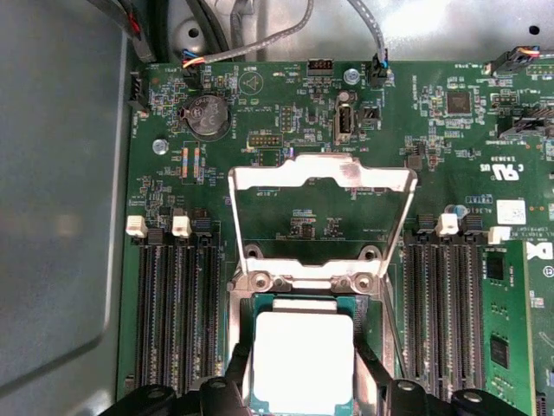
Operator: What's the camera depth reading for the cpu cover near (286, 178)? Give it in millimetres.
Robot: 112 mm
Operator: Estimate the camera's range to pixel (356, 164). Give it in millimetres.
Robot: 106 mm
Operator: What's the range from the camera to pixel (129, 35)? Give it in millimetres.
Robot: 153 mm
